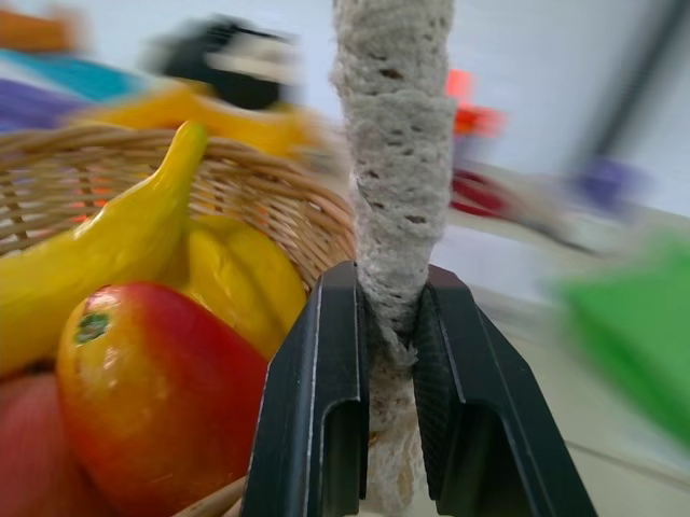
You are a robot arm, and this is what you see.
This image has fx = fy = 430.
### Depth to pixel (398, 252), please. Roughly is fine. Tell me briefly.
Roughly 3 inches.

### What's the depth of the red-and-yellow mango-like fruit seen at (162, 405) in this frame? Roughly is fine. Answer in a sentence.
The camera is 4 inches from the red-and-yellow mango-like fruit seen at (162, 405).

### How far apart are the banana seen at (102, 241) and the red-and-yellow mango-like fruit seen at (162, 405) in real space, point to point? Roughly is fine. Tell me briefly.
Close to 4 inches.

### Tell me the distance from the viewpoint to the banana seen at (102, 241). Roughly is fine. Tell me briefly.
Depth: 7 inches.

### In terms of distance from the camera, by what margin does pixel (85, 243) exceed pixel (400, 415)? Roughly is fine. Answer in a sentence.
Depth difference is 3 inches.

